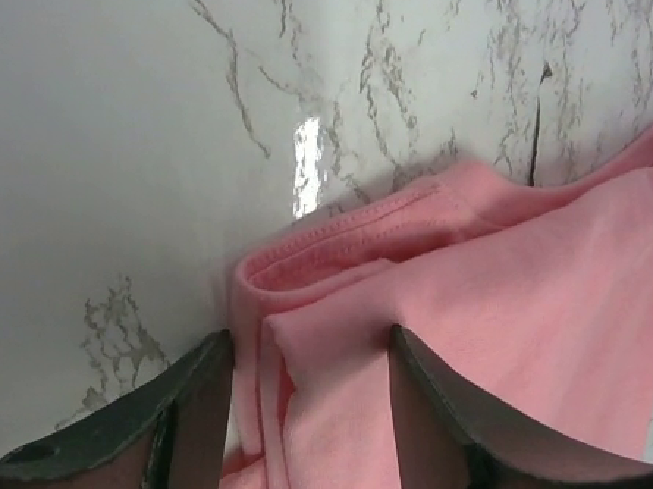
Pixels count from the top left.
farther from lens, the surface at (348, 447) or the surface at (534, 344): the surface at (534, 344)
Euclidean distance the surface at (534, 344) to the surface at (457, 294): 1.9 inches
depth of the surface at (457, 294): 6.3 inches
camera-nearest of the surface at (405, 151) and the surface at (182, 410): the surface at (182, 410)
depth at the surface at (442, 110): 6.9 inches
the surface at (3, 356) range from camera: 4.6 inches
